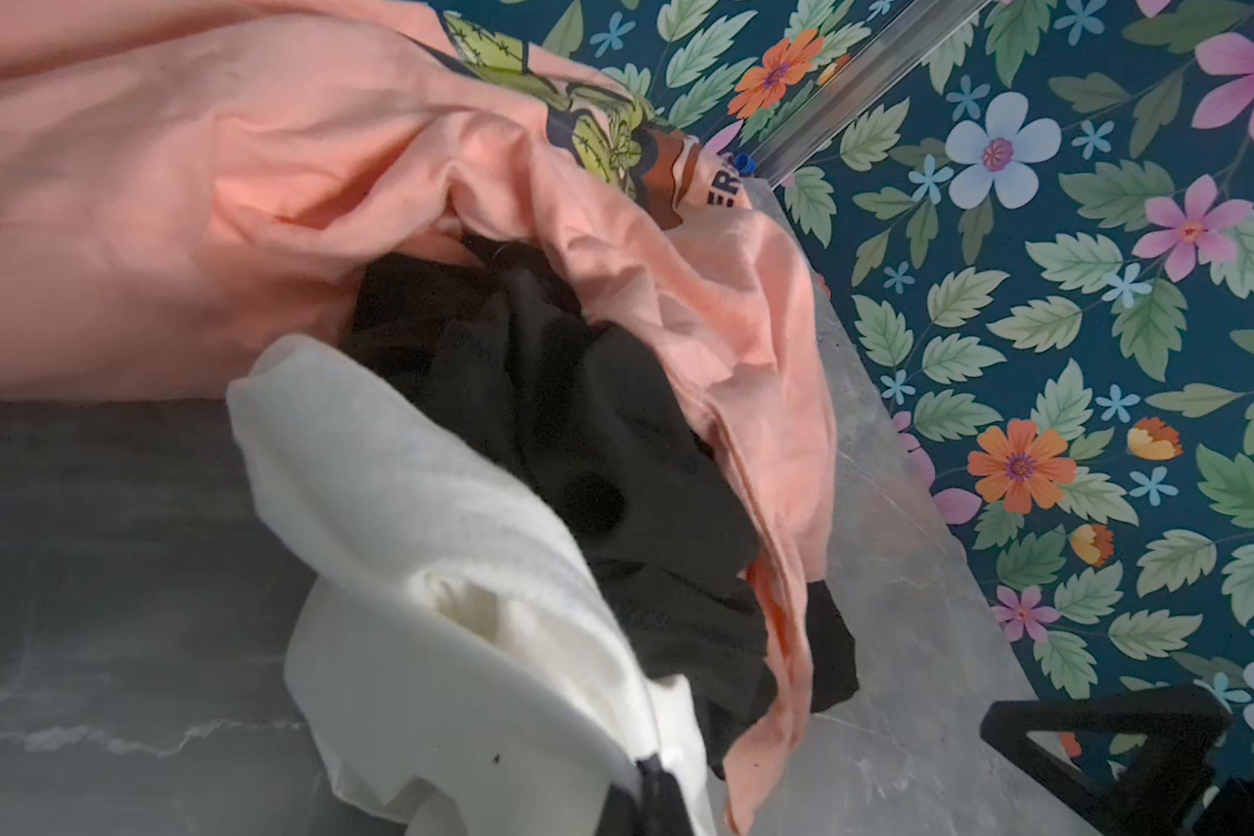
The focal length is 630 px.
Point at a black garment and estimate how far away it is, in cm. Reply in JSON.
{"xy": [595, 424], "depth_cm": 17.9}
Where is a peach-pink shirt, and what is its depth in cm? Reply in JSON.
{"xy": [72, 220], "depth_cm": 15.4}
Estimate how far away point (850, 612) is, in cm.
42.3
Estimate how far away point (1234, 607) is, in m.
0.54
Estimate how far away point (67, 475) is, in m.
0.17
